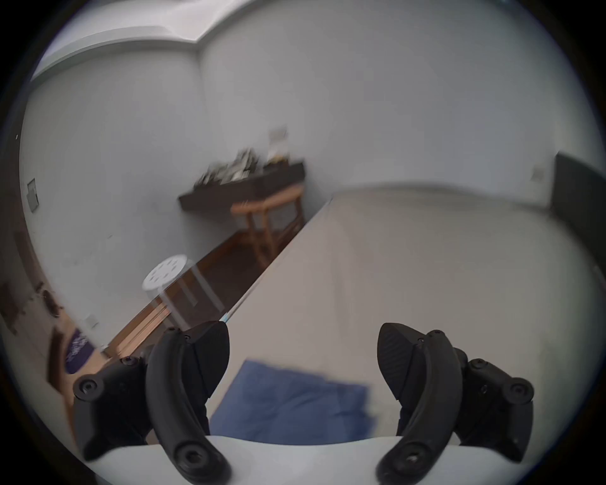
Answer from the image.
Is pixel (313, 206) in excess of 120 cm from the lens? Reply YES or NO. YES
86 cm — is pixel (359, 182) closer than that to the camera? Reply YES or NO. NO
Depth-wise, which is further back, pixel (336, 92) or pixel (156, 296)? pixel (156, 296)
